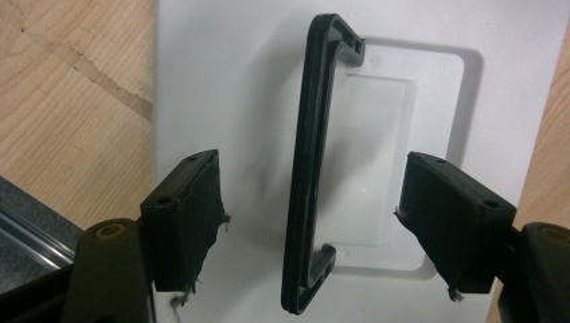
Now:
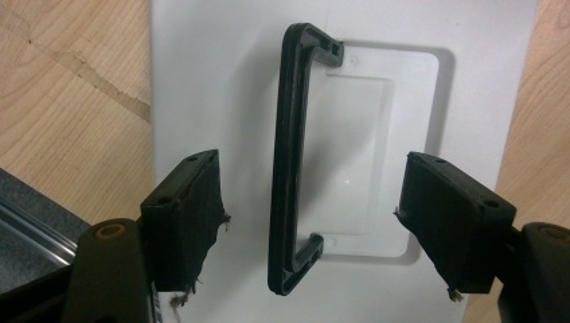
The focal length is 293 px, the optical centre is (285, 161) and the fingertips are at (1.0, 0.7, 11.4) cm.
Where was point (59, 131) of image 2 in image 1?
[52, 127]
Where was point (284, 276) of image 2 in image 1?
[299, 292]
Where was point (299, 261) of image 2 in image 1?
[313, 276]
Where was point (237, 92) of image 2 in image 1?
[248, 89]
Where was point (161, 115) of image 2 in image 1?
[164, 113]
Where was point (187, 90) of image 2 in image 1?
[193, 87]
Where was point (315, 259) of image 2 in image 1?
[328, 272]
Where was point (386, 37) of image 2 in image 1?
[410, 35]
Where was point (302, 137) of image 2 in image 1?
[324, 139]
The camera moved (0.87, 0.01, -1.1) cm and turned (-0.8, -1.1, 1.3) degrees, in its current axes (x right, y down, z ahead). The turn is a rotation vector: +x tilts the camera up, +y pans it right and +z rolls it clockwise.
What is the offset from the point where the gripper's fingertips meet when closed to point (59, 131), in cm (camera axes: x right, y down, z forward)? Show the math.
In image 1: (52, 127)
Lens distortion: small
With the camera's turn undone = (52, 127) rotated by (0.8, 1.1, -1.3) degrees = (60, 129)
Disparity in y = 129 - 131 = -2 px, too small to triangulate
Estimated depth ≈ 17.4 cm
Right of the camera ≈ -13.6 cm
Down from the camera ≈ -1.8 cm
Offset = (right, down, depth) - fingertips = (-13.6, -1.8, 17.4) - (1.0, 0.7, 11.4) = (-14.6, -2.5, 6.0) cm
If I closed now, would that point be between the fingertips? no
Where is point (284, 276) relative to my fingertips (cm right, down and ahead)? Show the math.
In image 1: (299, 292)
Lens distortion: small
With the camera's turn undone = (299, 292) rotated by (0.8, 1.1, -1.3) degrees = (307, 287)
Disparity in x = 307 - 284 = 23 px
Pixels from centre = 307 - 285 = 22 px
Depth = (focal length * move right - pixels from centre * move ahead) / disparity = (293 * 0.87 - 22 * (-1.1)) / 23 = (254.91 - (-24.2)) / 23 = 279.11 / 23 = 12.1 cm
Right of the camera = (x - centre x) * depth / focal length = (284 - 285) * 12.1 / 293 = 0.0 cm
Down from the camera = (y - centre y) * depth / focal length = (276 - 161) * 12.1 / 293 = 4.7 cm
Offset = (right, down, depth) - fingertips = (0.0, 4.7, 12.1) - (1.0, 0.7, 11.4) = (-1.0, 4.0, 0.7) cm
If I closed now, would that point be between the fingertips? no
